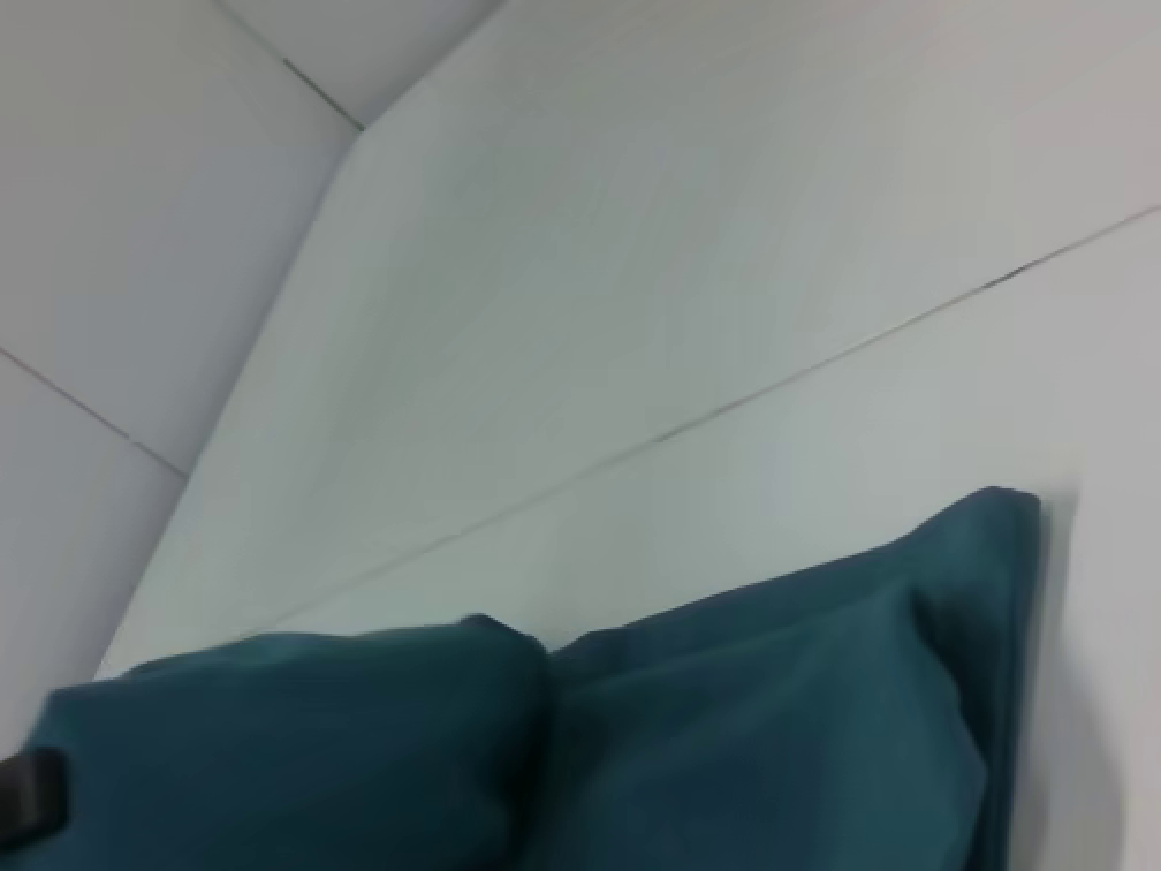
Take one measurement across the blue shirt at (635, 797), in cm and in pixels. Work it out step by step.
Physical span ~ 23.4 cm
Opposite edges: (70, 797), (1012, 797)
Span in pixels = 1012 - 70 = 942 px
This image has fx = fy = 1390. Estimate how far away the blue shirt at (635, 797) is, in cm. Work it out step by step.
Distance = focal length * physical span / span in pixels = 1390 * 23.4 / 942 = 34.5 cm
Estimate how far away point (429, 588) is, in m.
0.616
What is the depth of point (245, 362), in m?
1.116
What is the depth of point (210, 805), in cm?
37.8
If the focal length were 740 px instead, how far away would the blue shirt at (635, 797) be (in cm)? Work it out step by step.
Distance = focal length * physical span / span in pixels = 740 * 23.4 / 942 = 18.4 cm
